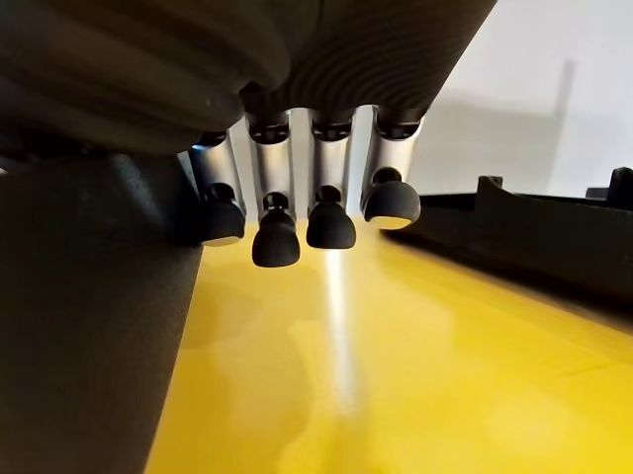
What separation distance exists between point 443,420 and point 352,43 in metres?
0.10

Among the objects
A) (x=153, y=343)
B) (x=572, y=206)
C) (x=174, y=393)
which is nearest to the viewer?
(x=153, y=343)

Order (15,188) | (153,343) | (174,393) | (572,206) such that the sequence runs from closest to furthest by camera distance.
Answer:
(15,188)
(153,343)
(174,393)
(572,206)

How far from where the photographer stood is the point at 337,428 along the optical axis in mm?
92

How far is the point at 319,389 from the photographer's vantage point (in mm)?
105

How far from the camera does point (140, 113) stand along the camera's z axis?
5.5cm

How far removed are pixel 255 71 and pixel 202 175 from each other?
43 mm

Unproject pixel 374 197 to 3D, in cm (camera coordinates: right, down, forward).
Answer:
(2.5, -1.9, 10.7)

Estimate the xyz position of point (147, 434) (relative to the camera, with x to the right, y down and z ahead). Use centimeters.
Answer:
(-3.2, 3.8, 6.5)

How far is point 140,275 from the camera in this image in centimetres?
6.8

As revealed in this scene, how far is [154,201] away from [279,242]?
0.144ft

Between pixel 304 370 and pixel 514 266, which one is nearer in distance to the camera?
pixel 304 370

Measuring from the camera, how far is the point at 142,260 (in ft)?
0.23

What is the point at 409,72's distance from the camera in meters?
0.07

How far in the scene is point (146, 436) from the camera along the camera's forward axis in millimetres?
65

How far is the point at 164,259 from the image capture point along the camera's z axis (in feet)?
0.26

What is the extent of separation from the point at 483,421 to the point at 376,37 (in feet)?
0.35

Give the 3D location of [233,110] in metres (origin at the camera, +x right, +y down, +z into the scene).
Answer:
(-0.014, -0.030, 0.067)

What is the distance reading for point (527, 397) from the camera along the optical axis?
103 millimetres

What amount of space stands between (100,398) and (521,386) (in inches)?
4.88

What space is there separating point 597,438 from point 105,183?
0.14 metres

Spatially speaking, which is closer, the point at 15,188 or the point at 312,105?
the point at 15,188

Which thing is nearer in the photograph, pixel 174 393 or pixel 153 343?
pixel 153 343
